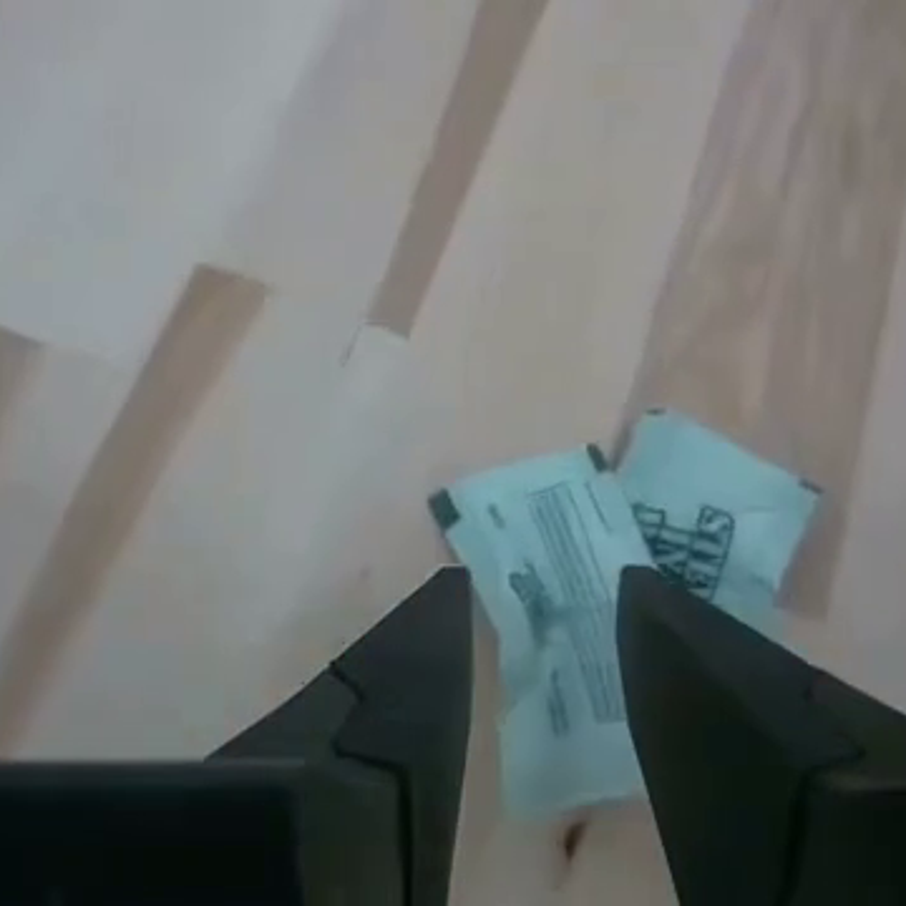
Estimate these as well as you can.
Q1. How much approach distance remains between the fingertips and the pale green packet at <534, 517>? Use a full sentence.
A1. In the gripper's forward direction, the gap from the tips to the pale green packet at <534, 517> measures 3.7 centimetres.

